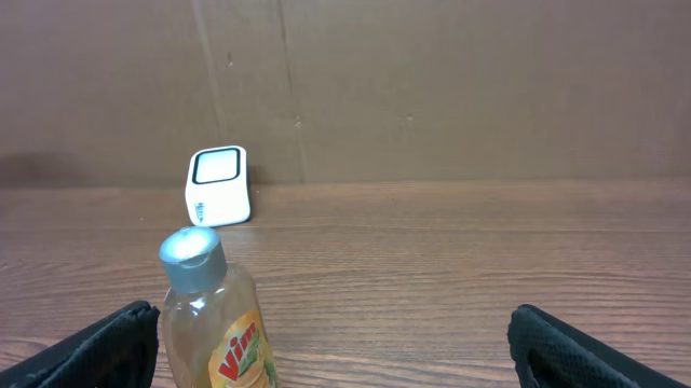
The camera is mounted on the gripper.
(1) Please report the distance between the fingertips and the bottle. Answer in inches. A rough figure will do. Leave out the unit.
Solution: 5
